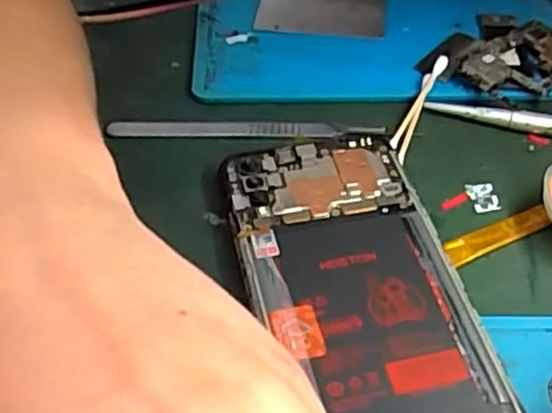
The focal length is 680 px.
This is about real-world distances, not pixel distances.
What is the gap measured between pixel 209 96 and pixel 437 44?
12.0cm

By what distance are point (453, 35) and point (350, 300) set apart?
0.624 feet

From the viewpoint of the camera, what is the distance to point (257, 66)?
1.131 ft

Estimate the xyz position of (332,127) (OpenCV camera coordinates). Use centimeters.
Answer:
(2.6, -3.4, 30.9)

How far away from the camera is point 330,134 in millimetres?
300

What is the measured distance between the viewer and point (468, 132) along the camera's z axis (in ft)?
1.004

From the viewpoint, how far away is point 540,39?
342mm

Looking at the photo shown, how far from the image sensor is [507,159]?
0.961ft

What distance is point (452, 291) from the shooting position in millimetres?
227

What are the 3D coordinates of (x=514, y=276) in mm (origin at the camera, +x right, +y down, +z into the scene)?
(89, 26, 246)

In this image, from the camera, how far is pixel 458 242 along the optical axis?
10.04 inches

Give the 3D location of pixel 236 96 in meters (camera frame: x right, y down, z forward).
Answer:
(-0.017, -0.050, 0.327)

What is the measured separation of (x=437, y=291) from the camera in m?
0.227

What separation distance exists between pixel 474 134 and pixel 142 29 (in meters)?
0.168

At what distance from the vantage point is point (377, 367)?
0.681 ft
